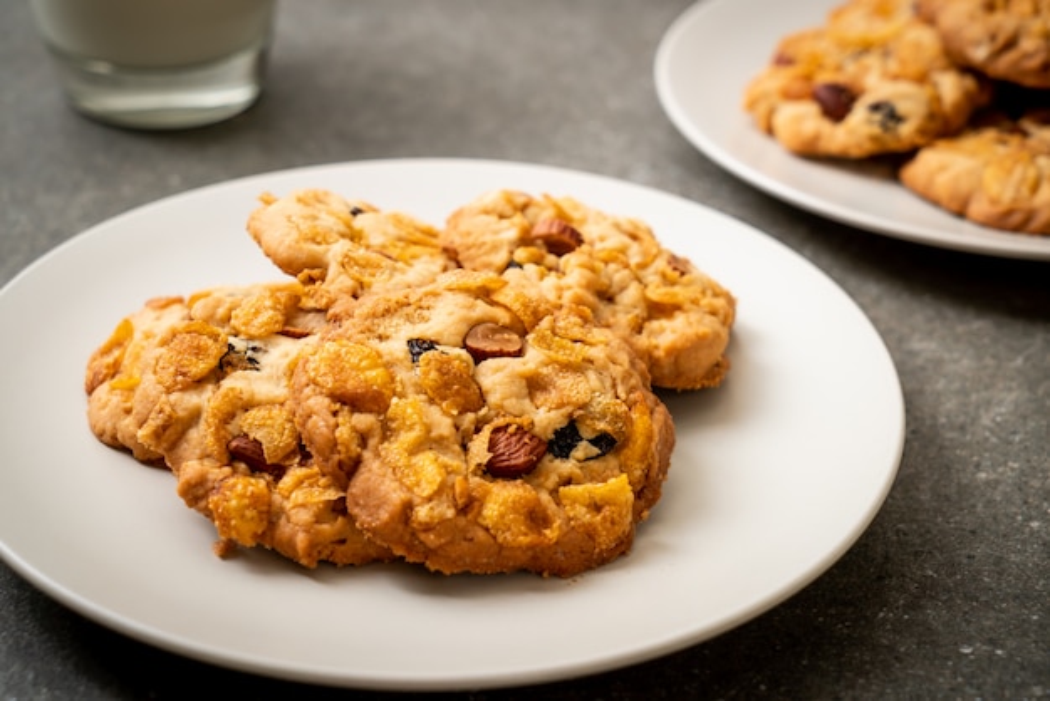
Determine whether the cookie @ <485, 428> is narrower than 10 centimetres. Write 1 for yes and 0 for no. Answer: 1
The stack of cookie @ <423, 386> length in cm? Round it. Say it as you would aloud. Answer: Twelve centimetres.
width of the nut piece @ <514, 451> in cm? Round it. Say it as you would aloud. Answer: One centimetre.
